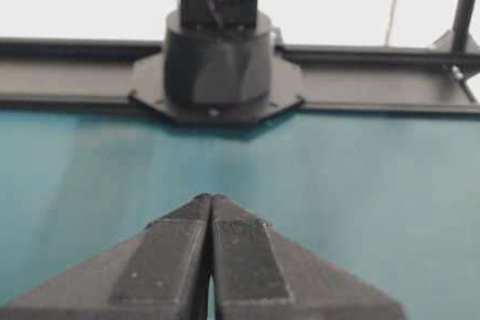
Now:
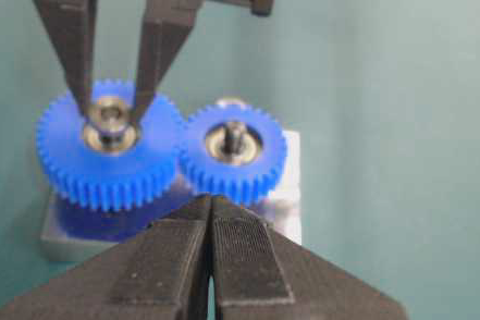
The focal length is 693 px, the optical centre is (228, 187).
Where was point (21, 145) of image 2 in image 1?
out of view
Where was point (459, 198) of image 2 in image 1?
out of view
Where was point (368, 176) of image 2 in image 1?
out of view
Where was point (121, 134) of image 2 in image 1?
out of view
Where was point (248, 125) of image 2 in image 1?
out of view
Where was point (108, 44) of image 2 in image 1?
hidden
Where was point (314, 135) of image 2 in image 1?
out of view
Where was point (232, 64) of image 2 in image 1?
hidden
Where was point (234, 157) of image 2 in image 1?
out of view
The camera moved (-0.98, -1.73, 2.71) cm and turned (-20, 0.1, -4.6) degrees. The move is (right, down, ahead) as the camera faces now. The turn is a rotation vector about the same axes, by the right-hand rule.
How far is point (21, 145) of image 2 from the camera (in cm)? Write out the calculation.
In image 1: out of view, so can't triangulate
Depth ≈ 46.7 cm
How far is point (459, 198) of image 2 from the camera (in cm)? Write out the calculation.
In image 1: out of view, so can't triangulate
Depth ≈ 46.8 cm
